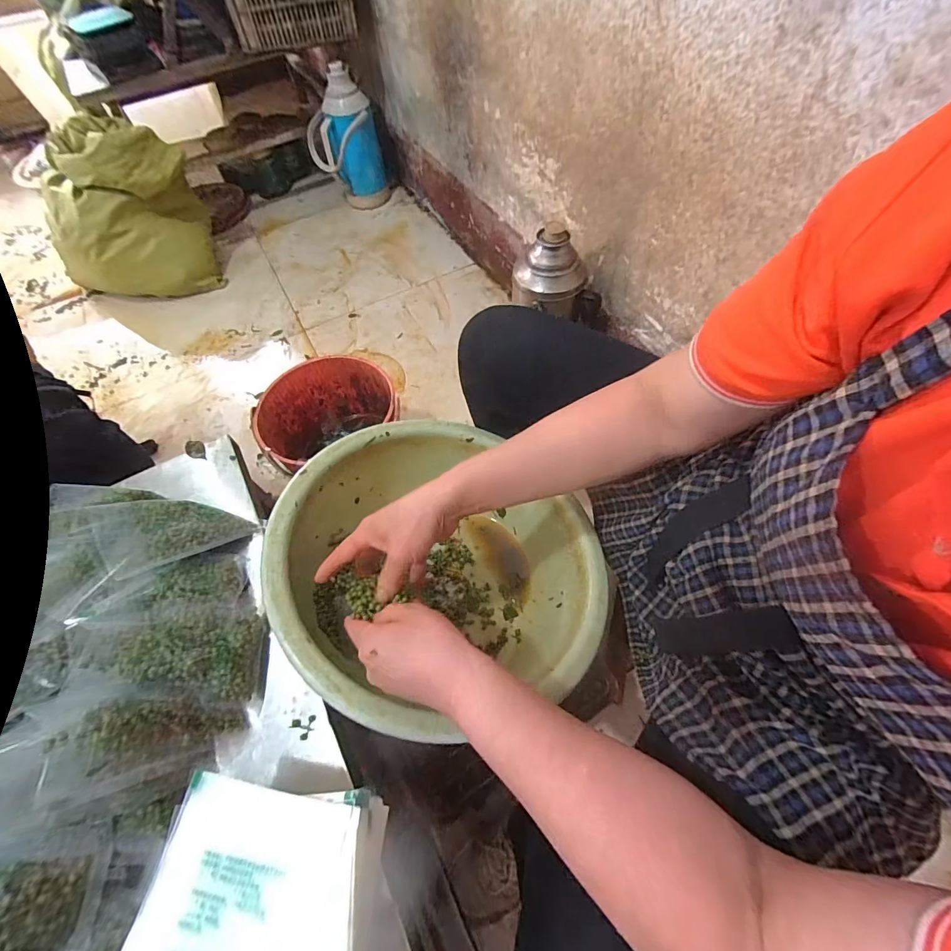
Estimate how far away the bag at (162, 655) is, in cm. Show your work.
Endpoints: (86, 632), (260, 664)
Actual size: about 14.7 cm
Size in the image = sqrt((260 - 86)^2 + (664 - 632)^2) = 177 px
Focal length: about 420 px
Depth = focal length * actual size / size in the image = 420 * 14.7 / 177 = 34.9 cm
